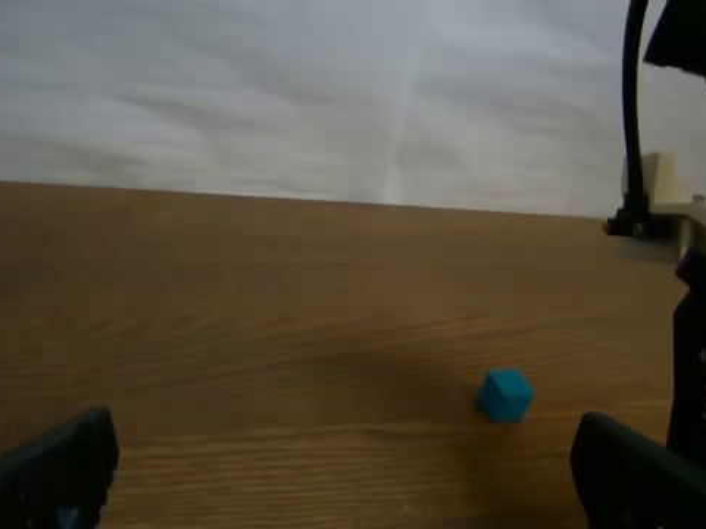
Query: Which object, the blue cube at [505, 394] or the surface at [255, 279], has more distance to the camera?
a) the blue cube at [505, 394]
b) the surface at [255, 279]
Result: b
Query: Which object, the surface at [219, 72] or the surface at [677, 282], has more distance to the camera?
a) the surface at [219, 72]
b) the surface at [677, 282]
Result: b
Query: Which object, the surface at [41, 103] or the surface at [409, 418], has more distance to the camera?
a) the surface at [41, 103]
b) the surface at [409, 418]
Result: a
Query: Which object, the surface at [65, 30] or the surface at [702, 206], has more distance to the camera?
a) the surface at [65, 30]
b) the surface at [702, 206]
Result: a
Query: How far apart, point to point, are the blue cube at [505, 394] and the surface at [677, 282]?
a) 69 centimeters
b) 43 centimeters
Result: b
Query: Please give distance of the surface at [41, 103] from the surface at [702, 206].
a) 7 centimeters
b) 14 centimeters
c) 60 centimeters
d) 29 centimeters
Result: c
